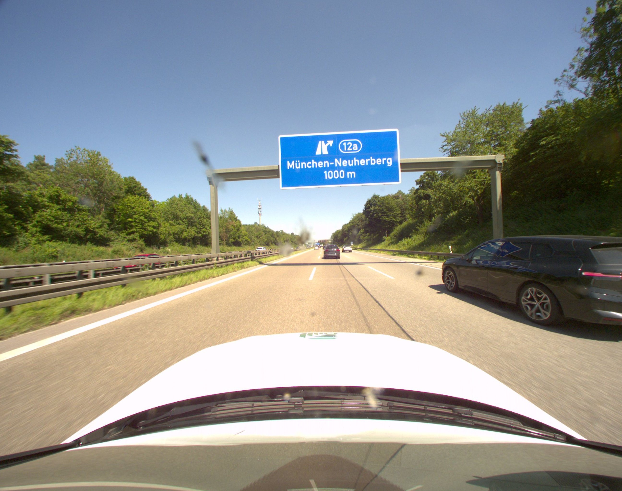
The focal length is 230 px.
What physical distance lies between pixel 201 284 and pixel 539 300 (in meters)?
10.4

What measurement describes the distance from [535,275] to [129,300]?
9647 millimetres

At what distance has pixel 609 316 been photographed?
323 cm

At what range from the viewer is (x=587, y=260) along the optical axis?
146 inches

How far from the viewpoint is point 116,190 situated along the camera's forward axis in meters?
35.1

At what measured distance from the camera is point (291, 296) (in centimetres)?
709

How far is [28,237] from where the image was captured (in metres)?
25.6

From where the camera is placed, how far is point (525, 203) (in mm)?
25362

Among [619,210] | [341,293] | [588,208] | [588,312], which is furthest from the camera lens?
[588,208]

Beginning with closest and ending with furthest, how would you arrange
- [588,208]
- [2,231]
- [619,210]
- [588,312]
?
[588,312], [619,210], [588,208], [2,231]

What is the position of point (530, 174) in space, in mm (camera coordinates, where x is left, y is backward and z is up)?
(-20453, -22135, 6546)

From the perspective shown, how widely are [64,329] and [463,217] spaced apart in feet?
112

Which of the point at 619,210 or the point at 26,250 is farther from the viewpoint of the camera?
the point at 26,250

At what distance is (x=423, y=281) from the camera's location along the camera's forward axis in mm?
9541

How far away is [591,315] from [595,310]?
9 cm

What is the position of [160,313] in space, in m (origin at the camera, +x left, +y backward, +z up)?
(3.58, -5.39, -1.58)

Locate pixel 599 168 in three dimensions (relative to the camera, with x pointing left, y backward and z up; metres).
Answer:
(-19.86, -16.29, 5.24)

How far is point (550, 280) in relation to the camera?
4.08 metres

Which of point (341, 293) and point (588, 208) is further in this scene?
point (588, 208)

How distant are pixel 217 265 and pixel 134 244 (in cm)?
3436

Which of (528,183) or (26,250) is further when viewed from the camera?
(26,250)

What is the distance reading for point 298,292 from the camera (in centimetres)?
763

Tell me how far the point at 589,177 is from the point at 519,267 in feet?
73.1
